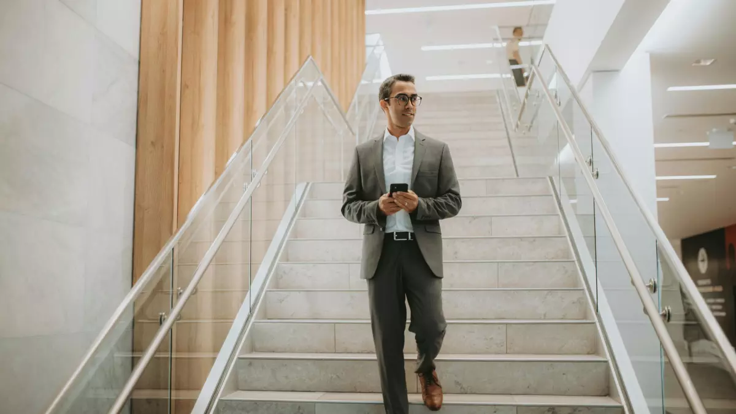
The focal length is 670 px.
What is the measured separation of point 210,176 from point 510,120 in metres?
5.56

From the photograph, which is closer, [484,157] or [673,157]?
[484,157]

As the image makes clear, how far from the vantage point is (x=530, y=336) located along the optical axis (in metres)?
3.91

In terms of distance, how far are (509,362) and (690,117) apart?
21.6 feet

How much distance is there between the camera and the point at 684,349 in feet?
8.29

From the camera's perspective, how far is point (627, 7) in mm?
5109

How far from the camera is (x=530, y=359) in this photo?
3621 mm

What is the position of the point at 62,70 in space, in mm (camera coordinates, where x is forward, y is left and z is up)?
(3730, 1702, 758)

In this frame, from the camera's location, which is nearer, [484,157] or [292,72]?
[292,72]

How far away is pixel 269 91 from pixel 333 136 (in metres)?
0.83

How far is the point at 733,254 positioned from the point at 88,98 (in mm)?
16805

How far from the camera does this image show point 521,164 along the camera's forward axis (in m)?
7.68

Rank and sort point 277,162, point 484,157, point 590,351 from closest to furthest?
point 590,351, point 277,162, point 484,157

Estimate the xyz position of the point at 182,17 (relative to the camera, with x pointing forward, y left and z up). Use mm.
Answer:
(5039, 1395, 1425)

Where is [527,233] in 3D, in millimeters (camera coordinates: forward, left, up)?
(5285, -1255, -213)

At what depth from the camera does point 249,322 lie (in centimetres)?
415

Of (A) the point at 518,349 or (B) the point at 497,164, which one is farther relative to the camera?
(B) the point at 497,164

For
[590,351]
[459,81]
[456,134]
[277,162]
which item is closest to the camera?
[590,351]

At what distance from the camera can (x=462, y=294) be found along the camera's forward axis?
14.2 feet

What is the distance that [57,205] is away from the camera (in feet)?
12.0

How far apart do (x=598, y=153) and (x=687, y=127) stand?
6.30m

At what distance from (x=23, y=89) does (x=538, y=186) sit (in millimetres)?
4196

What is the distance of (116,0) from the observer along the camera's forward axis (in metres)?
4.26
